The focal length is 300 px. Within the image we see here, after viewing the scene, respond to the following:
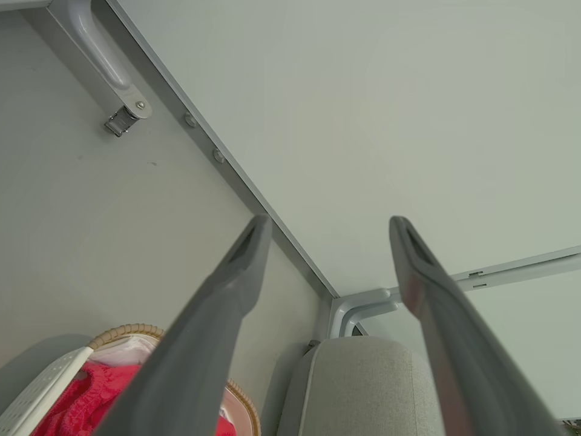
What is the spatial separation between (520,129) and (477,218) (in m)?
0.22

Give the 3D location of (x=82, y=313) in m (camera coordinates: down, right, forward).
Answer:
(0.144, -0.310, 0.460)

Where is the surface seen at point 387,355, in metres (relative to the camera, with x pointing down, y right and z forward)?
(0.299, 0.210, 0.609)

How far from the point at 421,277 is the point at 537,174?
70.1 cm

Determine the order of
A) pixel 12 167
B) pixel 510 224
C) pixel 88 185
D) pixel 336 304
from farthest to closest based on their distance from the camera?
pixel 336 304, pixel 510 224, pixel 88 185, pixel 12 167

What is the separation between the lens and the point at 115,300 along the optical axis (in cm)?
50.5

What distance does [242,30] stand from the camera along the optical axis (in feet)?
1.91

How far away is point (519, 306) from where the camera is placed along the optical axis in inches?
30.29

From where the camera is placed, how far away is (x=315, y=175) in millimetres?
719

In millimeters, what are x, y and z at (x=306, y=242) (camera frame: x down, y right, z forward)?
(71, 48, 850)

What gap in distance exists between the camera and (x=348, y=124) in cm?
62.9

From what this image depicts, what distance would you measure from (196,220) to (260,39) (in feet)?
1.32

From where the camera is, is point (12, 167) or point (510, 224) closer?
point (12, 167)

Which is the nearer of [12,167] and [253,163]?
[12,167]

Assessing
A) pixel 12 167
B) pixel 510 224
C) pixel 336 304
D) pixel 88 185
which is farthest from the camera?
pixel 336 304

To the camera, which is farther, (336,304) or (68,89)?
(336,304)

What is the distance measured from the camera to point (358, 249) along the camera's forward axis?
0.82m

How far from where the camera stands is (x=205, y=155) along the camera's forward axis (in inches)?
31.82

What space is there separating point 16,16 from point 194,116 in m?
0.33

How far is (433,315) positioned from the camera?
2.96 inches

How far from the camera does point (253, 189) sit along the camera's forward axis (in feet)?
2.59

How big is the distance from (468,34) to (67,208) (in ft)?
2.37

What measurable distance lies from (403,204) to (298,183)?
267 millimetres
